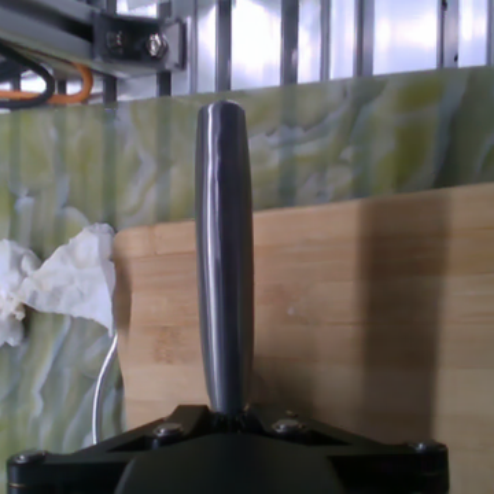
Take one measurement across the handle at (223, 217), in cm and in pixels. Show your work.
Physical size: about 7.8 cm
Opposite edges: (221, 102), (228, 414)
Size in the image = sqrt((228 - 221)^2 + (414 - 102)^2) = 312 px
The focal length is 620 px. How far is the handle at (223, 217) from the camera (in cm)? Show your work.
Depth = focal length * physical size / size in the image = 620 * 7.8 / 312 = 15.5 cm
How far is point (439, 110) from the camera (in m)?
0.288
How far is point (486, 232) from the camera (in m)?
0.263
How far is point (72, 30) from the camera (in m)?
0.327
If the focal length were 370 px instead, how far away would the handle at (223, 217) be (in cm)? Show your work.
Depth = focal length * physical size / size in the image = 370 * 7.8 / 312 = 9.2 cm
